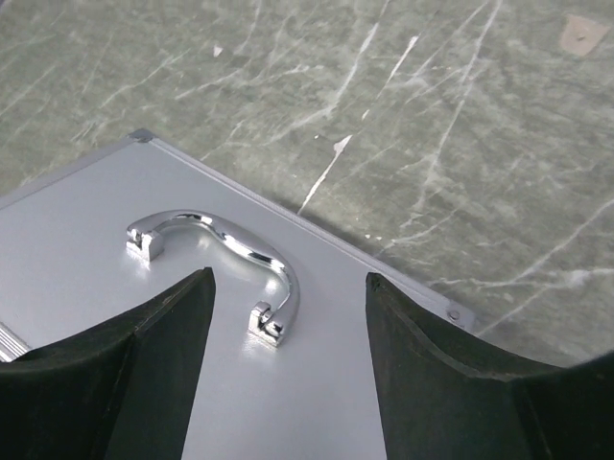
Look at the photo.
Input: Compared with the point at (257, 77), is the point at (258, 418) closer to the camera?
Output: Yes
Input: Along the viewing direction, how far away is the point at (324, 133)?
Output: 16.2 inches
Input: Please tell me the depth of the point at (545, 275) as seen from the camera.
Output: 13.8 inches
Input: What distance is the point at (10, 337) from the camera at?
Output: 8.6 inches
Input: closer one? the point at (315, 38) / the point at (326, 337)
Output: The point at (326, 337)
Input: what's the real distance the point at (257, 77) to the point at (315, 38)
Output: 2.8 inches
